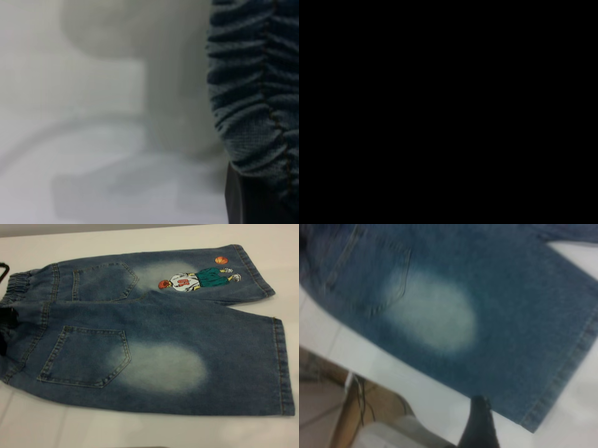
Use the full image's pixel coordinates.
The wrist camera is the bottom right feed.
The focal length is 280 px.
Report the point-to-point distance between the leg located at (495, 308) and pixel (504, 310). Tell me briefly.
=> Best guess: 1.2 centimetres.
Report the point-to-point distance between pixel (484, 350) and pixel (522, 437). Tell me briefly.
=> Best guess: 12.9 centimetres.
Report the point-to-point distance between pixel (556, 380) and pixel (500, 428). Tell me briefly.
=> Best guess: 10.3 centimetres.
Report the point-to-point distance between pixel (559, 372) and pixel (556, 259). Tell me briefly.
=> Best guess: 15.4 centimetres.
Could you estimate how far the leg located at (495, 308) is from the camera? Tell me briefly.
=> 40.0 centimetres from the camera.
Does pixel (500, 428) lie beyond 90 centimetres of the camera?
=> No
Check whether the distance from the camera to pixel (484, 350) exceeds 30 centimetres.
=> Yes
